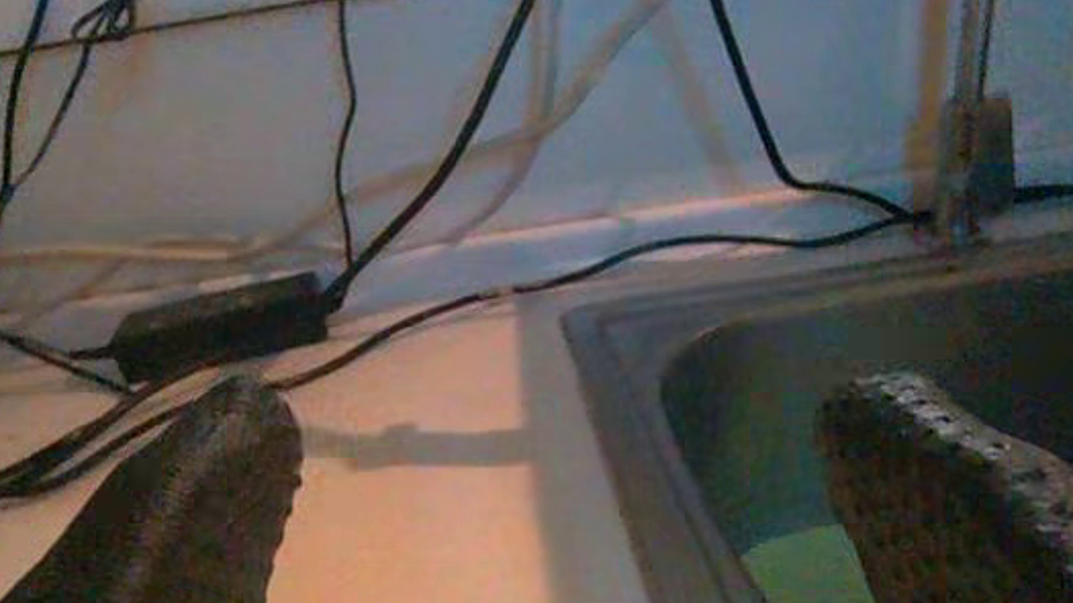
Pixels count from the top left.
- what length is the black power adapter at (x=217, y=321)
Reply in plain English.
- Best guess, 14.5cm.
- Tell me the distance between the camera and the black power adapter at (x=217, y=321). Reply in plain English.
- The depth is 50.9cm.
